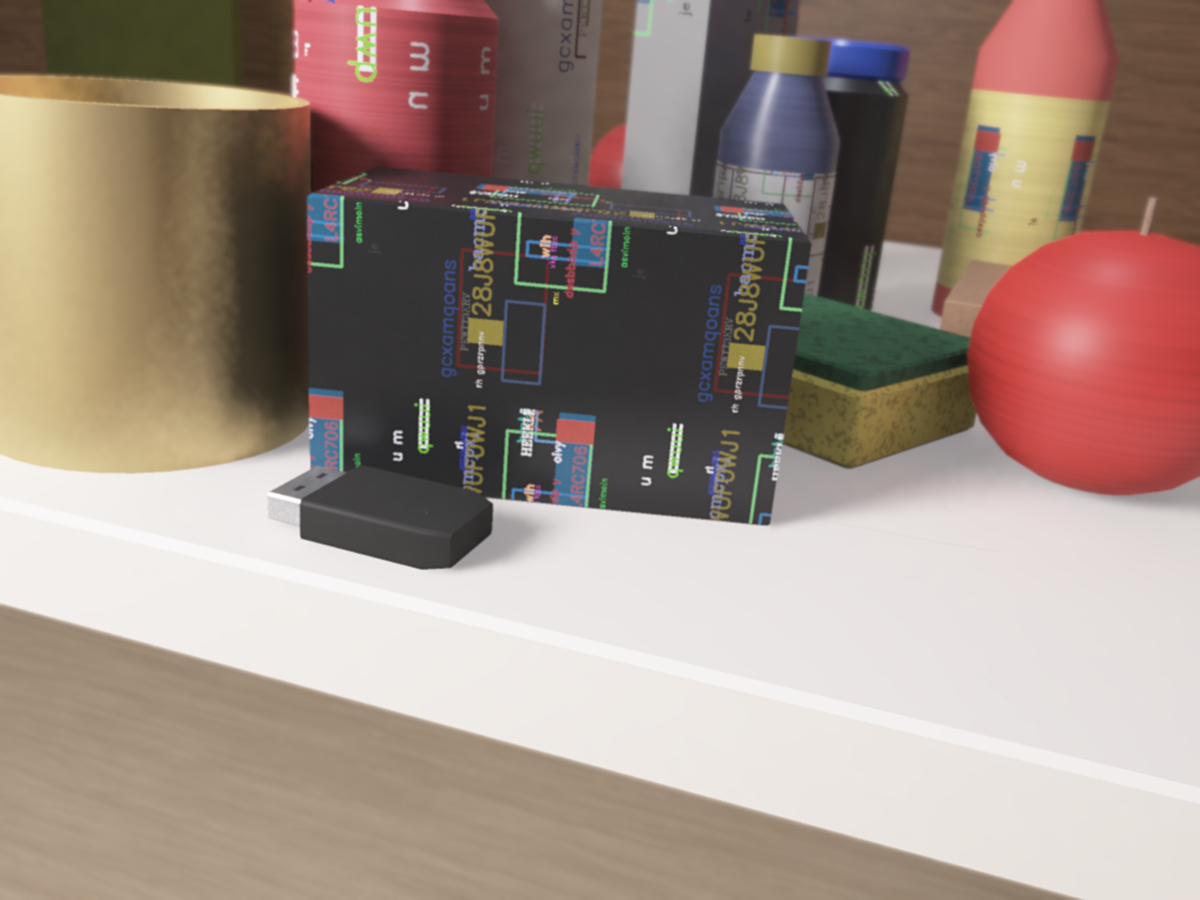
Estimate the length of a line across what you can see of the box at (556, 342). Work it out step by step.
Actual size ≈ 12.0 cm
Edge pixels: (308, 318), (793, 366)
Size in the image = √((793 - 308)² + (366 - 318)²) = 487 px
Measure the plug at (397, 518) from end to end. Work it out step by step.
Actual size ≈ 5.2 cm
Edge pixels: (271, 490), (485, 538)
Size in the image = √((485 - 271)² + (538 - 490)²) = 219 px
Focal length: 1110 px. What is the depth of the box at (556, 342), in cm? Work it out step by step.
Distance = focal length · actual size / size in the image = 1110 · 12.0 / 487 = 27.4 cm
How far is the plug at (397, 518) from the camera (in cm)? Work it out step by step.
Distance = focal length · actual size / size in the image = 1110 · 5.2 / 219 = 26.4 cm
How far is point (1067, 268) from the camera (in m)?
0.30
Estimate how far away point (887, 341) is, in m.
0.36
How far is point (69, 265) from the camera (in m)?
0.27
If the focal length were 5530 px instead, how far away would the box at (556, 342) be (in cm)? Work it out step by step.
Distance = focal length · actual size / size in the image = 5530 · 12.0 / 487 = 136.3 cm
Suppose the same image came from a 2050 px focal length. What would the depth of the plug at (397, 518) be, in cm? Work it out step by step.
Distance = focal length · actual size / size in the image = 2050 · 5.2 / 219 = 48.7 cm
